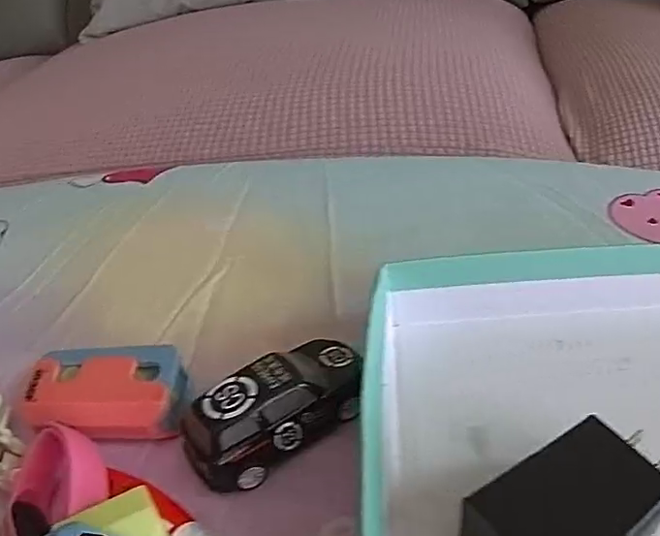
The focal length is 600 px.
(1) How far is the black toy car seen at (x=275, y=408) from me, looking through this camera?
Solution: 19.3 cm
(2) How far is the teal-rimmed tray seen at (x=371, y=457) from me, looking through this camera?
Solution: 16.4 cm
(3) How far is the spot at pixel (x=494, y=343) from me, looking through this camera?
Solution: 22.4 cm
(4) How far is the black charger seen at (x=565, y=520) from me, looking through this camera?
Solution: 13.5 cm
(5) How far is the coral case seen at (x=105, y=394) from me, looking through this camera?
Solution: 21.5 cm
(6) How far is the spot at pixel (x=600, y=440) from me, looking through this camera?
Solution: 15.3 cm
